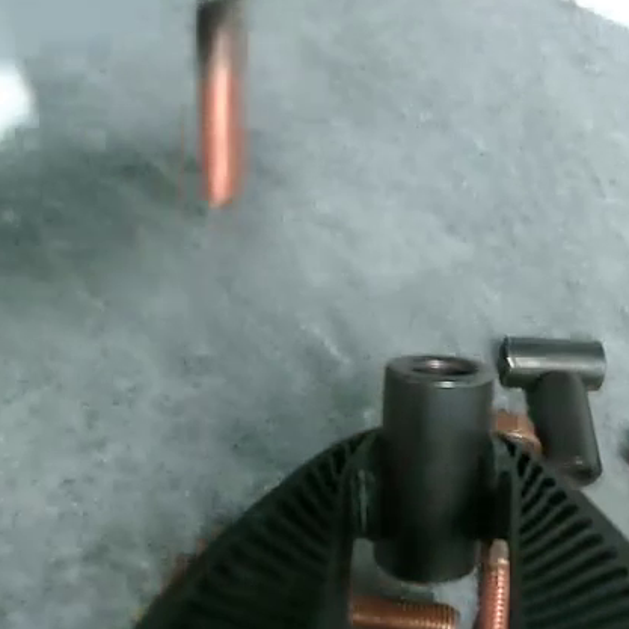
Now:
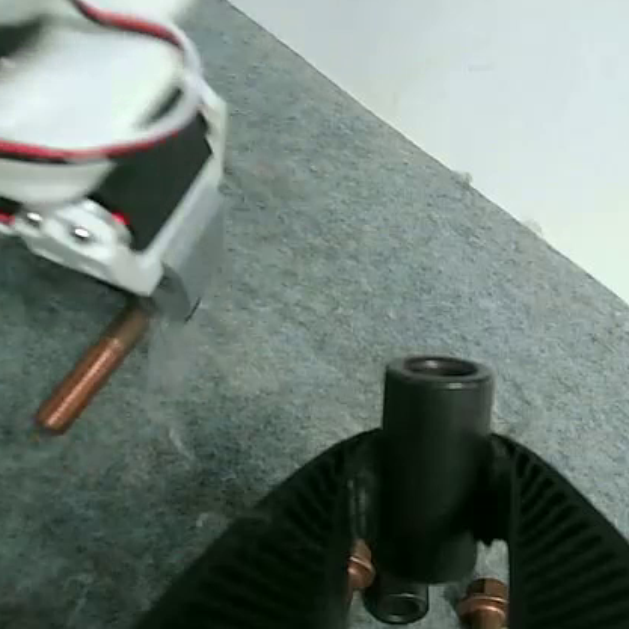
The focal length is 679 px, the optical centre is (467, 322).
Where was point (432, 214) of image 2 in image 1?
[539, 49]
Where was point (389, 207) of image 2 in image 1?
[493, 53]
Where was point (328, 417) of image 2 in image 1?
[465, 292]
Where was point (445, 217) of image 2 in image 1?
[555, 49]
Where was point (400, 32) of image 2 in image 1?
out of view
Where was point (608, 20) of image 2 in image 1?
out of view
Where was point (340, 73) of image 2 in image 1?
out of view
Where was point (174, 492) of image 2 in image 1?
[330, 390]
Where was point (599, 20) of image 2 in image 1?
out of view
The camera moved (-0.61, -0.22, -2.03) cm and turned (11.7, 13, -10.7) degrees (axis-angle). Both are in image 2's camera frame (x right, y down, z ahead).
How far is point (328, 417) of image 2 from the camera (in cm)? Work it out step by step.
Match in image 1: (465, 292)
Lens distortion: small
Without the rotation = (465, 292) rotated by (-11.7, -13, 10.7) degrees = (300, 418)
Parallax in x = 300 - 328 = -28 px
Pixels from centre = 300 - 467 = -167 px
Depth = (focal length * move right - pixels from centre * move ahead) / parallax = (679 * (-0.61) - (-167) * (-2.03)) / (-28) = (-414.19 - 339.01) / (-28) = -753.2 / (-28) = 26.9 cm
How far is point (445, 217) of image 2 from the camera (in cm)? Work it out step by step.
Match in image 1: (555, 49)
Lens distortion: small
Without the rotation = (555, 49) rotated by (-11.7, -13, 10.7) degrees = (434, 207)
Parallax in x = 434 - 445 = -11 px
Pixels from centre = 434 - 467 = -33 px
Depth = (focal length * move right - pixels from centre * move ahead) / parallax = (679 * (-0.61) - (-33) * (-2.03)) / (-11) = (-414.19 - 66.99) / (-11) = -481.18 / (-11) = 43.7 cm
